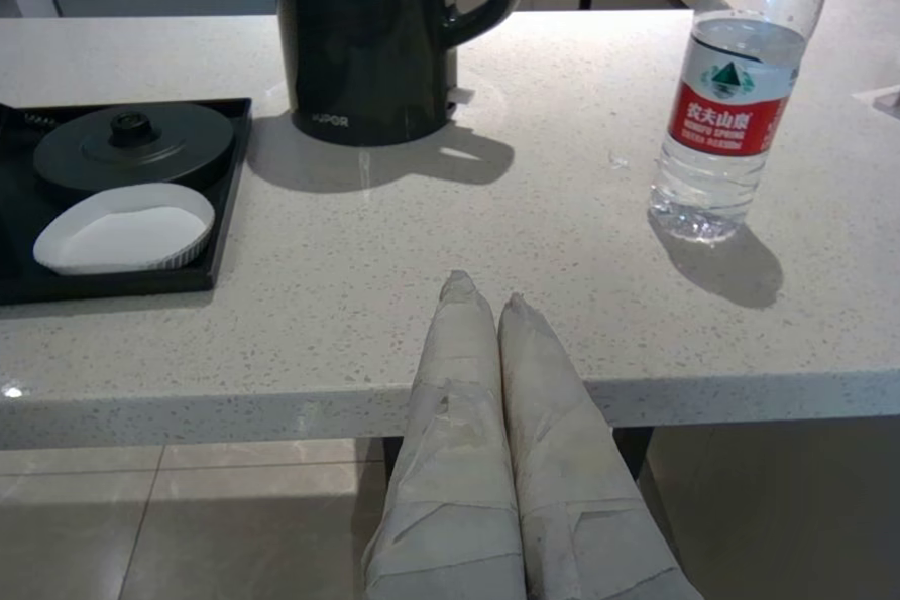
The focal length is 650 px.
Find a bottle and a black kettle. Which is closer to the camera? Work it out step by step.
Bottle: at (753, 33), depth ≈ 33.3 cm
Black kettle: at (367, 46), depth ≈ 46.0 cm
Depths: 33.3 < 46.0
Closer: bottle
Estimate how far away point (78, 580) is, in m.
1.176
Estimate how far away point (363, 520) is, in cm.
126.4
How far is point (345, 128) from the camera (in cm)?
49.4
